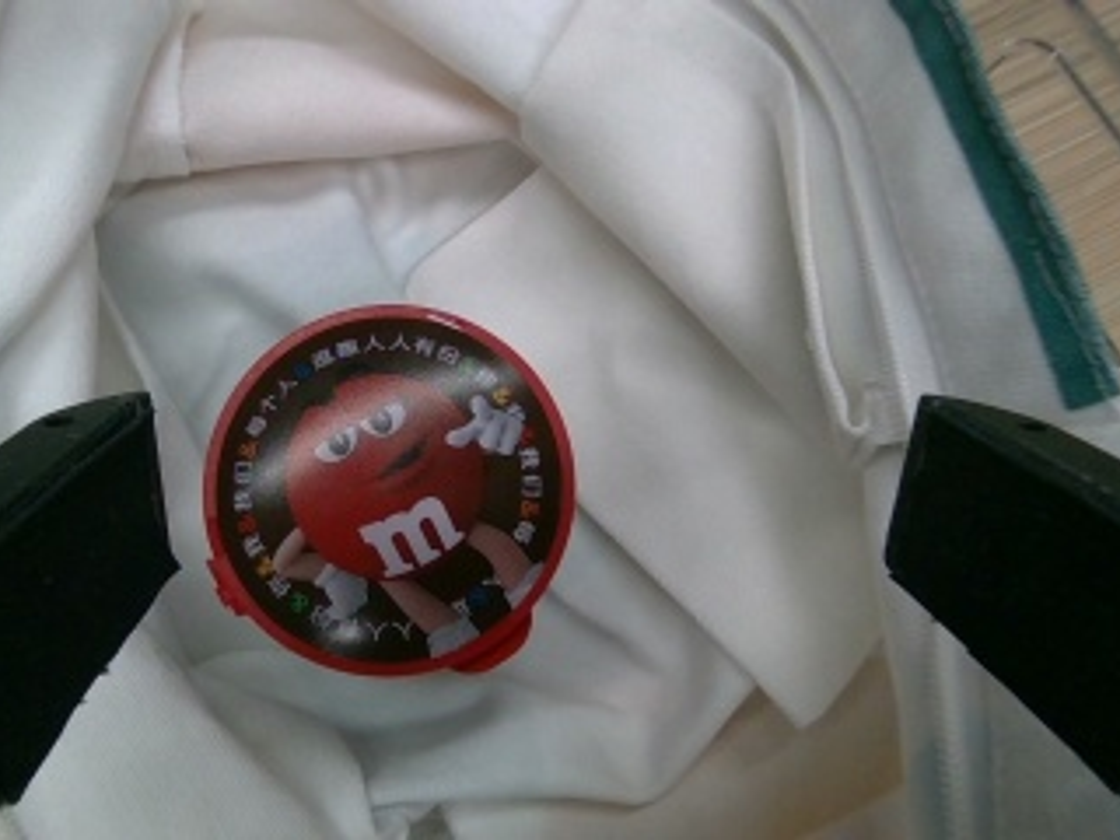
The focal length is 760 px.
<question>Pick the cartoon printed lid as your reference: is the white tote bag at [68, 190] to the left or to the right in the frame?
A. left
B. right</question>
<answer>A</answer>
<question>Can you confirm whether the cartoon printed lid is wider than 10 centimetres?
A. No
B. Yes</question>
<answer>A</answer>
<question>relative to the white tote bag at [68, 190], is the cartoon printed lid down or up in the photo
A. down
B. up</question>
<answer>A</answer>
